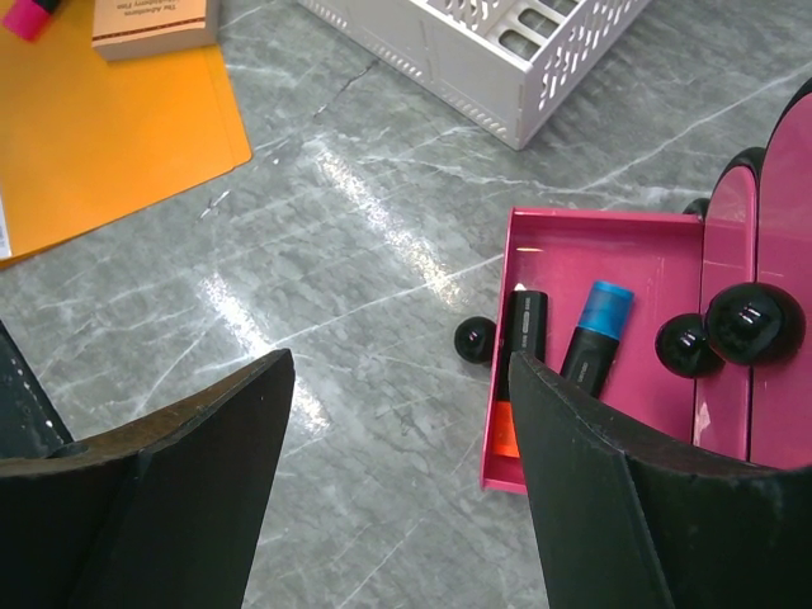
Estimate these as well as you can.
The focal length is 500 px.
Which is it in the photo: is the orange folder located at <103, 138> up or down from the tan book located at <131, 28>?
Down.
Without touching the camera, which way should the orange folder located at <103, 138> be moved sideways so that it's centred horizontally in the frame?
Right.
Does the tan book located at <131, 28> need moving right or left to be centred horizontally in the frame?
Right.
